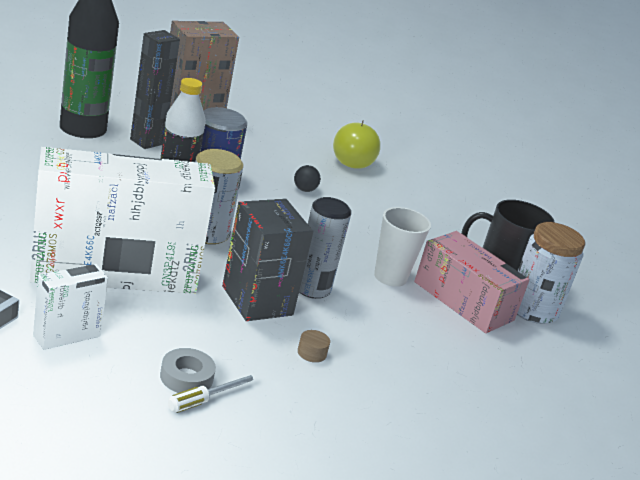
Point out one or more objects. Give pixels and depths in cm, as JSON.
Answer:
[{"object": "cup", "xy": [399, 244], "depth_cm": 145.1}]

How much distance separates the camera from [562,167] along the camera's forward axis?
197.8 centimetres

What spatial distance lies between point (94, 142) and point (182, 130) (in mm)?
229

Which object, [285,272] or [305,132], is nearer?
[285,272]

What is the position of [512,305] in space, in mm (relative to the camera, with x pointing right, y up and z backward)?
(266, -90, -1452)

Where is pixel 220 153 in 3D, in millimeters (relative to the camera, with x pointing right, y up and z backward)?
(-139, 121, -1465)

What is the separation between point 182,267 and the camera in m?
1.35

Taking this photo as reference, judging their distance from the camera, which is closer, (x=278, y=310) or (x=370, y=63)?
(x=278, y=310)

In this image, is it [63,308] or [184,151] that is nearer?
[63,308]

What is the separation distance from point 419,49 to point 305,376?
4.176ft

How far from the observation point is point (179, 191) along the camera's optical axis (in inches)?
50.80

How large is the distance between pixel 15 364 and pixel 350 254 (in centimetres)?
54.2

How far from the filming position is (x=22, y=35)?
197.8 centimetres

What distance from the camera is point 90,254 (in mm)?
1317

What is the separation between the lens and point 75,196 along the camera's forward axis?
4.164ft

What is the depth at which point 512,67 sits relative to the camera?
2.40m

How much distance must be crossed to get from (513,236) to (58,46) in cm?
96.8

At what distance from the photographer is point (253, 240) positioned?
51.52 inches
